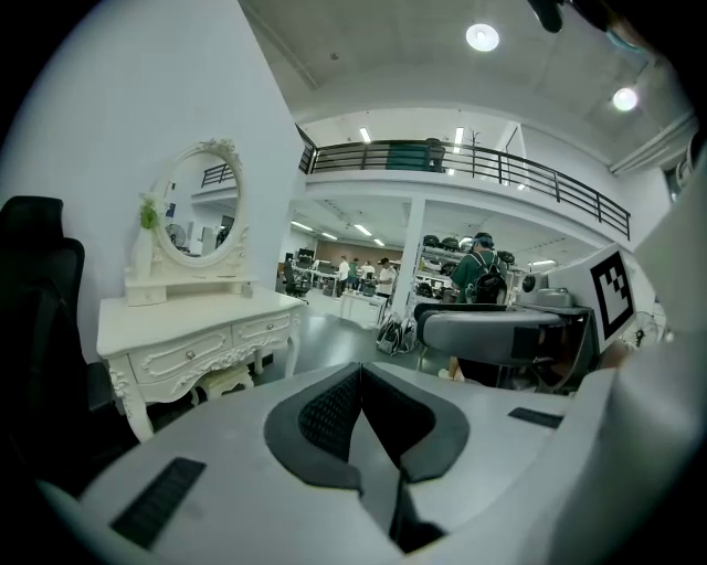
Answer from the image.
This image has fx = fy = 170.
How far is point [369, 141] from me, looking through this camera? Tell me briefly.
Point [369, 141] is at a depth of 2.90 m.
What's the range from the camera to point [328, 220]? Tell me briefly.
Looking through the camera, point [328, 220] is about 4.59 m away.
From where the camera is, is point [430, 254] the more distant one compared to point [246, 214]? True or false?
true
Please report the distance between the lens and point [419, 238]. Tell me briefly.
The camera's distance to point [419, 238] comes out to 2.58 m.
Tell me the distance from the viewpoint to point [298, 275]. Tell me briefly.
The range from the camera to point [298, 275] is 5.08 m.
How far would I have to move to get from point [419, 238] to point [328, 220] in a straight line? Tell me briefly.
From point [419, 238] to point [328, 220] it is 2.92 m.
